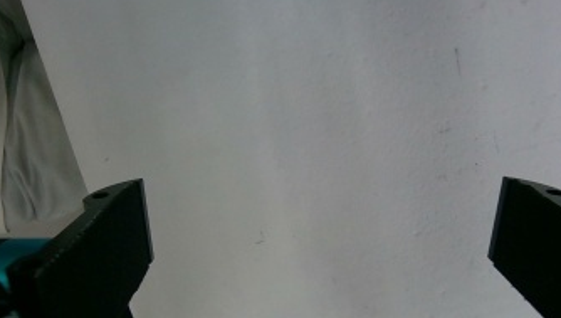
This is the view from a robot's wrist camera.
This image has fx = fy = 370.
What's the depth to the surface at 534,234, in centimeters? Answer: approximately 8.3 centimetres
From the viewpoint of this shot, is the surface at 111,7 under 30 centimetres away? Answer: yep
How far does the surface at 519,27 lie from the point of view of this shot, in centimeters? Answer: approximately 20.1 centimetres
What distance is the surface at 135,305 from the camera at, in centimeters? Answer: approximately 23.6 centimetres
